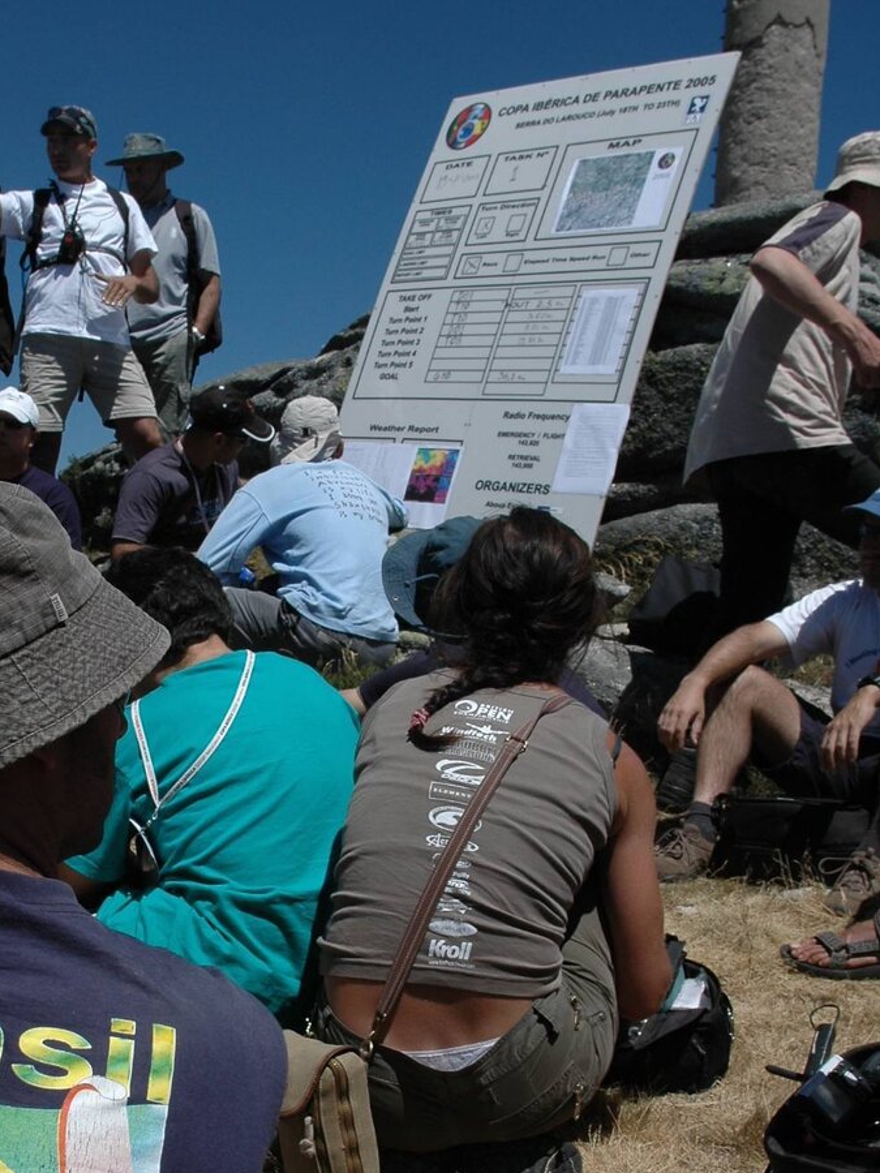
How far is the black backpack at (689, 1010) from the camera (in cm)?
333.6
